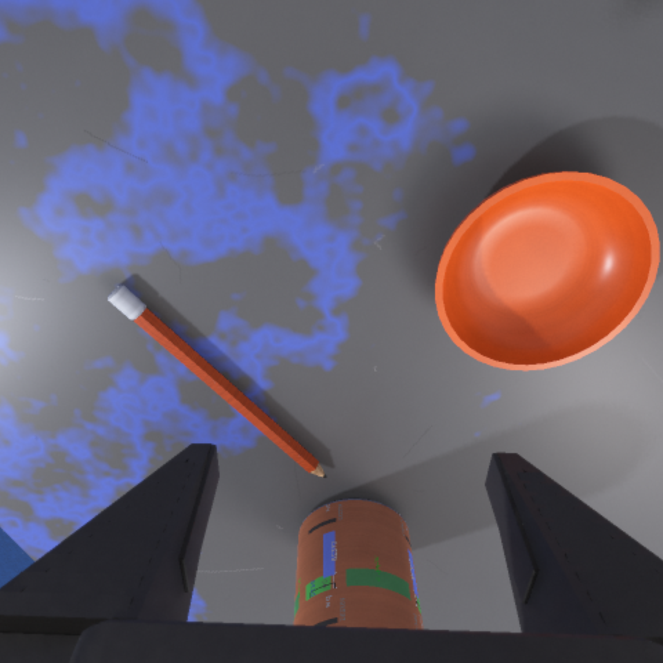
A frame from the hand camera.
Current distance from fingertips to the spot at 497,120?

about 5.9 inches

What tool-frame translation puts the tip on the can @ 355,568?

0.3 inches to the right, then 6.0 inches down, then 3.3 inches forward

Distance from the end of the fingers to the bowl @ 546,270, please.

about 6.1 inches

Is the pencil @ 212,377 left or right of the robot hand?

left

